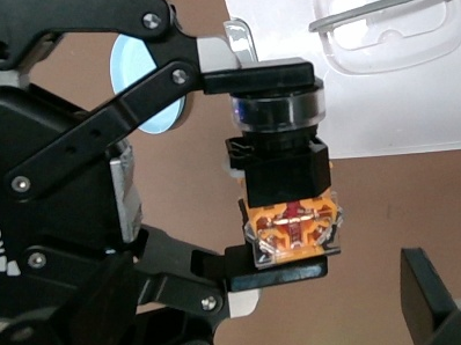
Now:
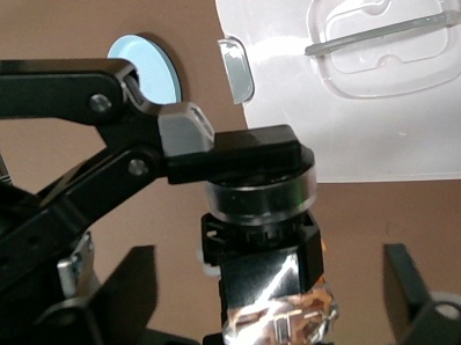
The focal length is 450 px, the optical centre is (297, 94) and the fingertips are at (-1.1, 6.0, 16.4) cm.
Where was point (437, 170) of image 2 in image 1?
[436, 141]
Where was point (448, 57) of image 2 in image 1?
[447, 30]
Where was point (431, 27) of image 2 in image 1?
[430, 0]
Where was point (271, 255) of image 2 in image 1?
[288, 162]
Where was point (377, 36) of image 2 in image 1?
[377, 9]
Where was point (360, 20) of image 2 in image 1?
out of view
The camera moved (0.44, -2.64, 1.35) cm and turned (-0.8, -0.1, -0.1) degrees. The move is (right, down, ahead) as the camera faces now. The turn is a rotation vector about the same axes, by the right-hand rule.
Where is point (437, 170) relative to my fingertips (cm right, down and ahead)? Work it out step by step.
Match in image 1: (436, 141)
Lens distortion: small
With the camera's turn undone = (436, 141) rotated by (0.8, 0.1, 0.1) degrees = (437, 135)
Disparity in y = 135 - 170 = -35 px
Pixels from centre = 135 - 94 = 41 px
Depth = (focal length × move down - pixels from centre × move ahead) / disparity = (450 × (-2.64) - 41 × 1.35) / (-35) = (-1188 - 55.35) / (-35) = -1243.35 / (-35) = 35.5 cm
Right of the camera = (x - centre x) × depth / focal length = (437 - 297) × 35.5 / 450 = 11.0 cm
Down from the camera = (y - centre y) × depth / focal length = (170 - 94) × 35.5 / 450 = 6.0 cm
From the fingertips = (right, down, depth) - fingertips = (11.0, 6.0, 35.5) - (-1.1, 6.0, 16.4) = (12.1, 0.0, 19.1) cm
Between the fingers? no
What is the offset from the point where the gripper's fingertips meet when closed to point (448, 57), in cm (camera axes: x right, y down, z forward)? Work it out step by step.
Match in image 1: (447, 30)
Lens distortion: small
With the camera's turn undone = (447, 30) rotated by (0.8, 0.1, 0.1) degrees = (448, 24)
Disparity in y = 24 - 57 = -33 px
Pixels from centre = 24 - 94 = -70 px
Depth = (focal length × move down - pixels from centre × move ahead) / disparity = (450 × (-2.64) - (-70) × 1.35) / (-33) = (-1188 - (-94.5)) / (-33) = -1093.5 / (-33) = 33.1 cm
Right of the camera = (x - centre x) × depth / focal length = (448 - 297) × 33.1 / 450 = 11.1 cm
Down from the camera = (y - centre y) × depth / focal length = (57 - 94) × 33.1 / 450 = -2.7 cm
From the fingertips = (right, down, depth) - fingertips = (11.1, -2.7, 33.1) - (-1.1, 6.0, 16.4) = (12.2, -8.7, 16.7) cm
Between the fingers? no
